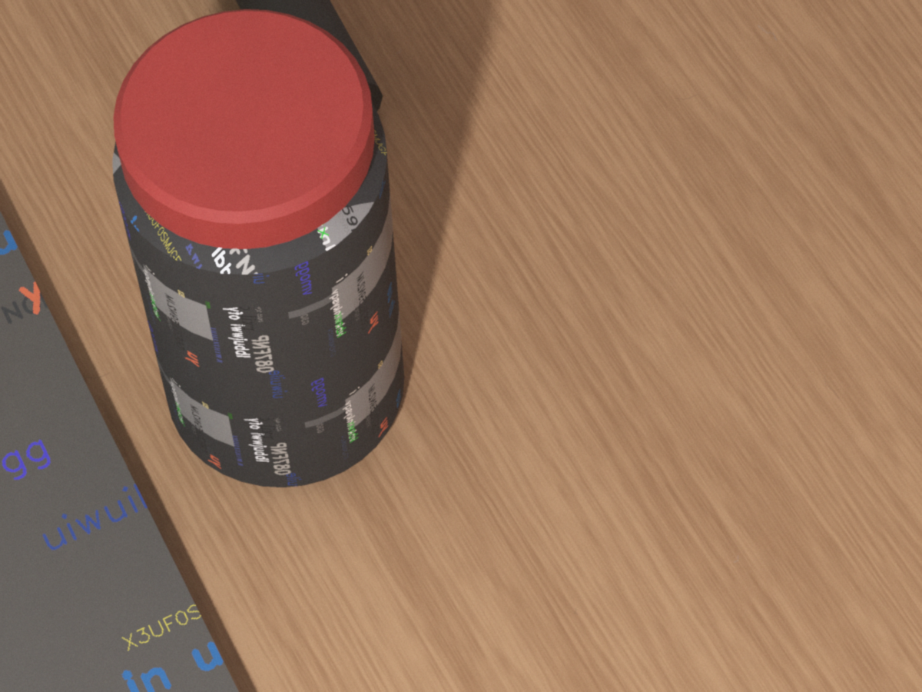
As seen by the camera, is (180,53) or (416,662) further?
(416,662)

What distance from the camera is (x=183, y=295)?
2.082ft

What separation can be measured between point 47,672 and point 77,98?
0.189 m

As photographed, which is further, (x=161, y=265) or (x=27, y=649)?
(x=27, y=649)

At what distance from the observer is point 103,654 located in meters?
0.682

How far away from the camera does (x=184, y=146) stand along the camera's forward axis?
0.612 metres

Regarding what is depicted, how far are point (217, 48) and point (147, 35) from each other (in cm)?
17.6

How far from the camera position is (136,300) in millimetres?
751

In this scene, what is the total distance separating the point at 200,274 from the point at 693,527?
167 millimetres

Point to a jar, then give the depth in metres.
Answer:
(263, 244), 0.612 metres

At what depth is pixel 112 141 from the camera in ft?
2.551

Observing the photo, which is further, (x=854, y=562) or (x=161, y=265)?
(x=854, y=562)

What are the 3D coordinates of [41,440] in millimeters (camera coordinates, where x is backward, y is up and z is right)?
(-713, -25, -113)

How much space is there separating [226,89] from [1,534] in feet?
0.495

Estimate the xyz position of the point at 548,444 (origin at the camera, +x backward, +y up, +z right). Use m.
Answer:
(-0.726, -0.027, 0.024)

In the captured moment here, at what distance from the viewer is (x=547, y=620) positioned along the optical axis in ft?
2.296

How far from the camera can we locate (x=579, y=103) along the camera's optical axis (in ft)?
2.563

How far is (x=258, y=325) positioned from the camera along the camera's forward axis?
2.095ft
